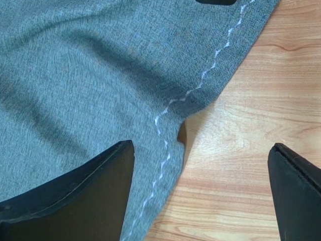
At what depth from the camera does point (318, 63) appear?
24.0 centimetres

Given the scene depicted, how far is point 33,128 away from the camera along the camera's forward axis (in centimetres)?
38.8

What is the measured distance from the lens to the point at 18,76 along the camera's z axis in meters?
0.384

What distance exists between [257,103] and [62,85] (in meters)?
0.210

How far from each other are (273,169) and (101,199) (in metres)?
0.070

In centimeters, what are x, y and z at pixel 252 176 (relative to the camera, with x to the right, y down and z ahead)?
(8.2, 5.0, 28.1)

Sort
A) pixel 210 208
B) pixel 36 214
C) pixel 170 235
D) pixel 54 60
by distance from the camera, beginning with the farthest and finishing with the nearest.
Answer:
pixel 54 60
pixel 170 235
pixel 210 208
pixel 36 214

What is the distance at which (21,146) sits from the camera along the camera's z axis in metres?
0.401

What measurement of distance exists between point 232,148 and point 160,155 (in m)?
0.073

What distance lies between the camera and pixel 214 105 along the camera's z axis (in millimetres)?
286

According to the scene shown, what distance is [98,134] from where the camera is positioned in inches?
13.69

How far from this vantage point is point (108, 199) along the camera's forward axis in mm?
115

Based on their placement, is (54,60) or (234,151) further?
(54,60)

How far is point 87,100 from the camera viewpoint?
1.139 ft

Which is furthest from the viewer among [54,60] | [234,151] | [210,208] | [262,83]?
[54,60]

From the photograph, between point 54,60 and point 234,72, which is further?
point 54,60

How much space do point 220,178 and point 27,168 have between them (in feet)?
0.785

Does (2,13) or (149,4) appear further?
(2,13)

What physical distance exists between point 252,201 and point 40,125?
0.249 m

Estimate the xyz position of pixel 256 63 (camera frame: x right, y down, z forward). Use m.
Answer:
(0.081, -0.048, 0.263)

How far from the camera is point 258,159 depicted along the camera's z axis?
276 mm

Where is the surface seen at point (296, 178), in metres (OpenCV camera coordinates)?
(0.043, 0.018, 0.097)

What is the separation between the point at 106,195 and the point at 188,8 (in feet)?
0.699
